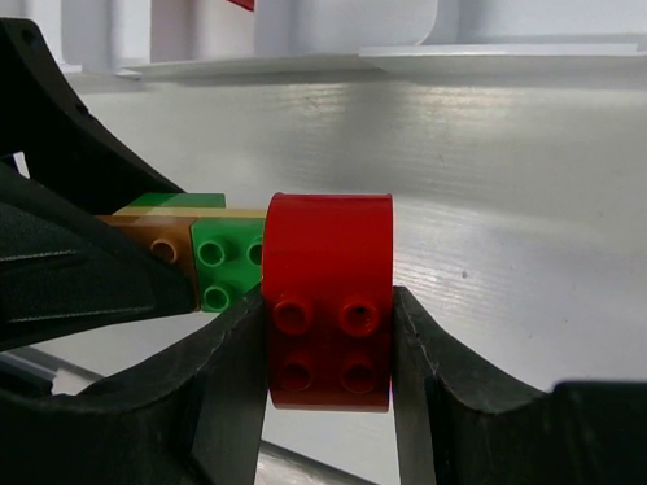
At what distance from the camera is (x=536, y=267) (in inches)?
9.79

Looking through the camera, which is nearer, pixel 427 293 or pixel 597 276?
pixel 597 276

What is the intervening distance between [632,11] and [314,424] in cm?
28.5

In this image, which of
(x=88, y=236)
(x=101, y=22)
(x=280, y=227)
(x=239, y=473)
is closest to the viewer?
(x=239, y=473)

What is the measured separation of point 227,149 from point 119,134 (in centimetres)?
10.5

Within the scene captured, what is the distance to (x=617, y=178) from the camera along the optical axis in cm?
22.6

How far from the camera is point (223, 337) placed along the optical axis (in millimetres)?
101

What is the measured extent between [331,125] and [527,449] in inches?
10.70

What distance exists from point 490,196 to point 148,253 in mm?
170

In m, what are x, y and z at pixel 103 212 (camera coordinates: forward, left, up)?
(0.211, 0.089, 0.012)

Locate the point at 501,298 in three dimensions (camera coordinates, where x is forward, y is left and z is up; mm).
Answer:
(259, -92, -29)

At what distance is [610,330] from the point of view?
9.26 inches

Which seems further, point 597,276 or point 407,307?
point 597,276

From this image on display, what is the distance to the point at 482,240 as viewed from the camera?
26.0 cm

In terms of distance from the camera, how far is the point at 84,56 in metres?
0.358

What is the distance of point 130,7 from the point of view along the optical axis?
14.18 inches

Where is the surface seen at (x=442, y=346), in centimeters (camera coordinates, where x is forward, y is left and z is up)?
(9.5, -2.2, -2.0)

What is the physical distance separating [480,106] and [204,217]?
0.513ft

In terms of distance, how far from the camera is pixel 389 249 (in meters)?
0.125

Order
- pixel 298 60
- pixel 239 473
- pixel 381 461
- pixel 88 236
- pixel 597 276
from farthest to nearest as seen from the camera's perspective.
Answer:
1. pixel 381 461
2. pixel 298 60
3. pixel 597 276
4. pixel 88 236
5. pixel 239 473

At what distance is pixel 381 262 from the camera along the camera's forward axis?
12.5 centimetres

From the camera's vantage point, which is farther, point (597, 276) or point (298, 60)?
point (298, 60)

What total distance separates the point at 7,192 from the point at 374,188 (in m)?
0.184
